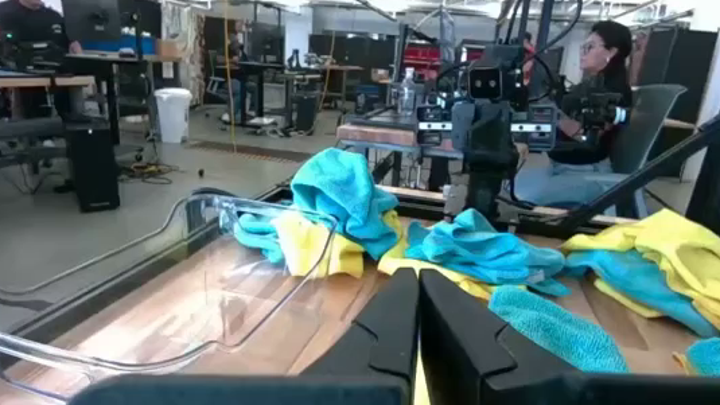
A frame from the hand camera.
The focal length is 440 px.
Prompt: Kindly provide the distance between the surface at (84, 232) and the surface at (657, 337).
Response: roughly 312 centimetres

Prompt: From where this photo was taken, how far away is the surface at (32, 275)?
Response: roughly 225 centimetres

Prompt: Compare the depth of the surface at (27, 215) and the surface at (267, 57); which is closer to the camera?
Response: the surface at (27, 215)

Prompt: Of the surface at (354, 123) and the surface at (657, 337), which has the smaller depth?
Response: the surface at (657, 337)

